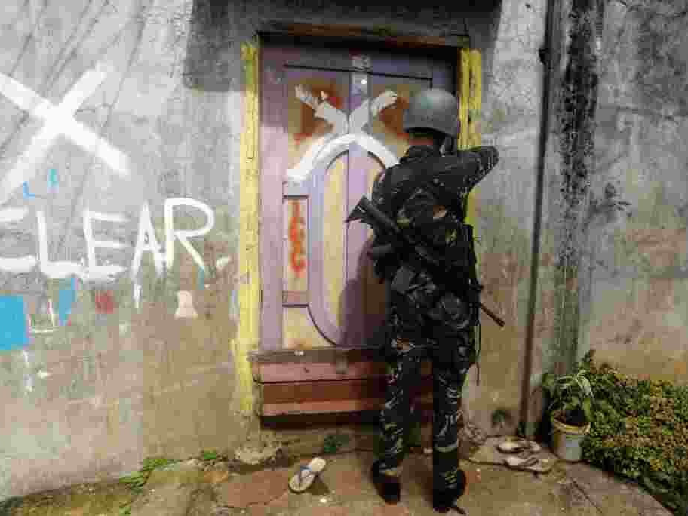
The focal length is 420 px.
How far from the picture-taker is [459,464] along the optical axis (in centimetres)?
273

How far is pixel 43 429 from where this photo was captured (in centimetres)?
238

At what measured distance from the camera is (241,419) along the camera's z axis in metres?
2.66

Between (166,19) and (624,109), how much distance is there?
9.94 feet

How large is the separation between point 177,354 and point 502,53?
2818 mm

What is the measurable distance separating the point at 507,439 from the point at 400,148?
2.16m

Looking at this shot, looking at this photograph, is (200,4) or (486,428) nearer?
(200,4)

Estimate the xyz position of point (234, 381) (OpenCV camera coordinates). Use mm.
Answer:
(-684, 774, 2634)

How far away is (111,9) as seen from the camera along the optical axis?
2.28 m

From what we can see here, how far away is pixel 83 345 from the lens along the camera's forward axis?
240 cm

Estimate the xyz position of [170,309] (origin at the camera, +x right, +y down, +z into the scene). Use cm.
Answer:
(-104, 31, 250)

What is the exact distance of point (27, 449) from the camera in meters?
2.36

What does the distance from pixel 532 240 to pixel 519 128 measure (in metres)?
0.76

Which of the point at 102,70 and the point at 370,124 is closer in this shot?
the point at 102,70

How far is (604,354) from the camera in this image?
125 inches

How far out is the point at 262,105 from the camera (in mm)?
2622

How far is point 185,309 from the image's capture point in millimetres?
2524

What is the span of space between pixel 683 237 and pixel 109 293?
399 cm

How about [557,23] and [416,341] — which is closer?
[416,341]

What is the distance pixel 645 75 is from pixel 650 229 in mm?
1090

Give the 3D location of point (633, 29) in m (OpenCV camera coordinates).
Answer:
(1.99, -1.57, 2.94)
